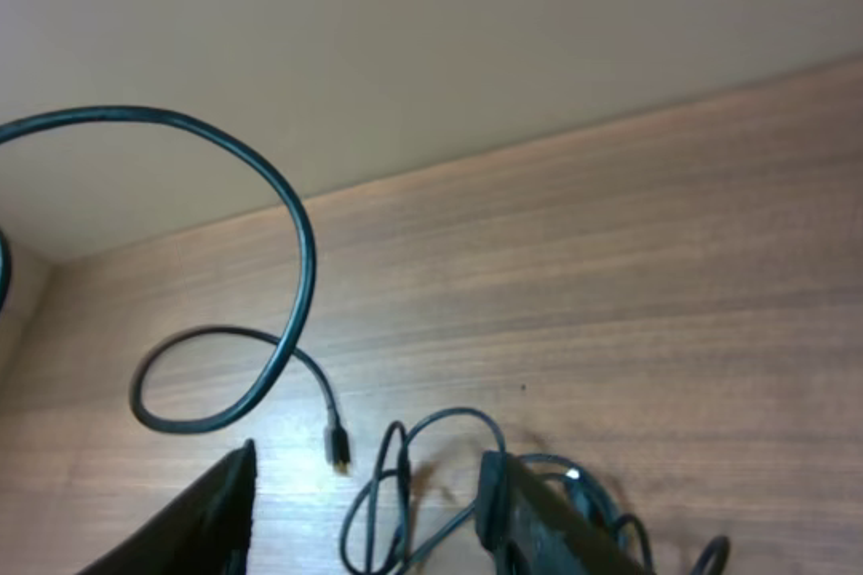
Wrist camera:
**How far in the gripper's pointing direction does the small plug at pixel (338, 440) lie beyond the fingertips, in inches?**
Approx. 12.6 inches.

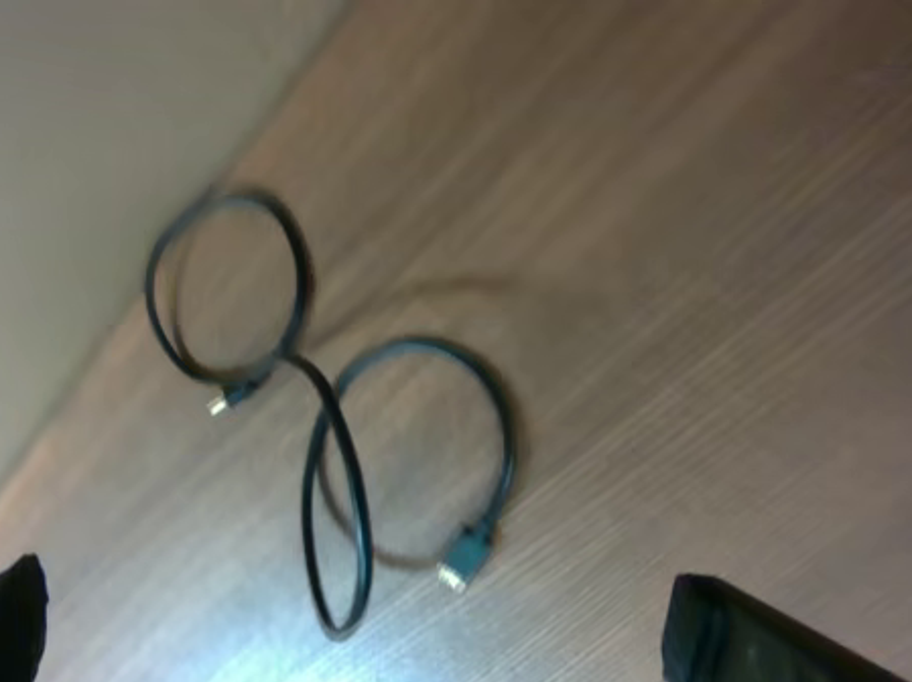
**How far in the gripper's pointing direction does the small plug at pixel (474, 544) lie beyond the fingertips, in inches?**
Approx. 5.9 inches.

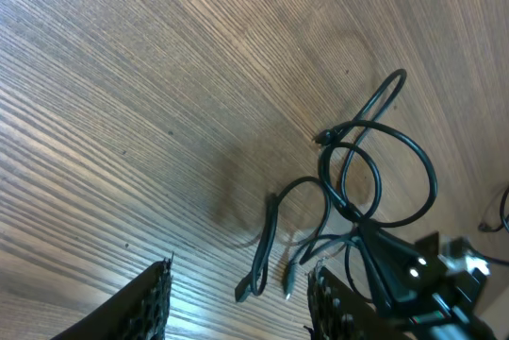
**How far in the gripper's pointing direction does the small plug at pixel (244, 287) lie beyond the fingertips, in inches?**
Approx. 7.8 inches.

